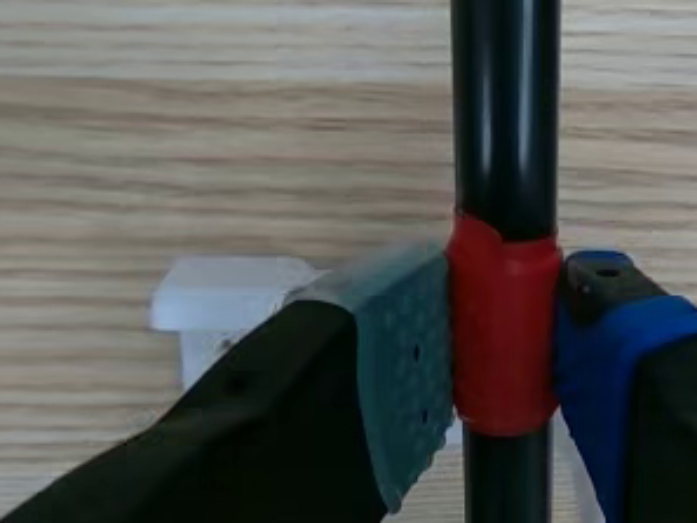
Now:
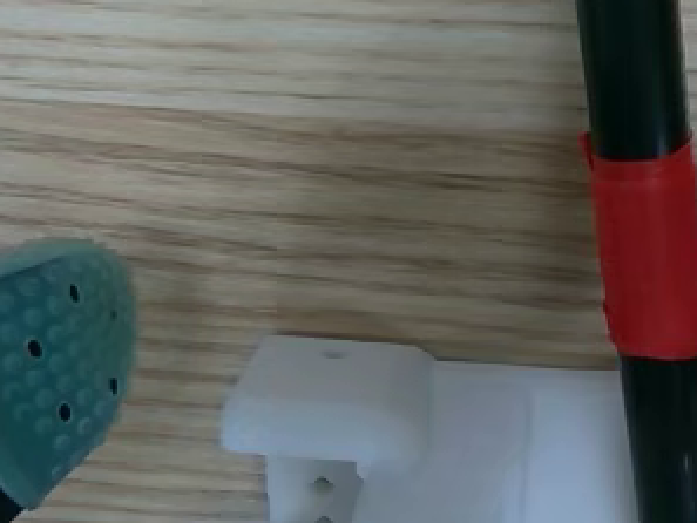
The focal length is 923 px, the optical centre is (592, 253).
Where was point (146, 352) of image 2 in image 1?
[79, 283]
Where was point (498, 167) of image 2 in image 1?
[358, 112]
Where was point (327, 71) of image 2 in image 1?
[223, 43]
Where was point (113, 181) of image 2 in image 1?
[54, 139]
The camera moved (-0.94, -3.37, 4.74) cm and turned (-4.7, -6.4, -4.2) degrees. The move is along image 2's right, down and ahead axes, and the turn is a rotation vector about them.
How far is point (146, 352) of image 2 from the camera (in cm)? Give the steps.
In image 1: (79, 283)
Lens distortion: small
Corrected for the turn = (79, 283) rotated by (4.7, 6.4, 4.2) degrees = (207, 176)
Disparity in y = 176 − 352 = -176 px
Pixels from centre = 176 − 253 = -77 px
Depth = (focal length × move down − pixels from centre × move ahead) / disparity = (923 × (-3.37) − (-77) × 4.74) / (-176) = (-3110.51 − (-364.98)) / (-176) = -2745.53 / (-176) = 15.6 cm
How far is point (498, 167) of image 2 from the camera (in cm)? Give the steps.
In image 1: (358, 112)
Lens distortion: small
Corrected for the turn = (358, 112) rotated by (4.7, 6.4, 4.2) degrees = (476, 24)
Disparity in y = 24 − 167 = -143 px
Pixels from centre = 24 − 253 = -229 px
Depth = (focal length × move down − pixels from centre × move ahead) / disparity = (923 × (-3.37) − (-229) × 4.74) / (-143) = (-3110.51 − (-1085.46)) / (-143) = -2025.05 / (-143) = 14.2 cm
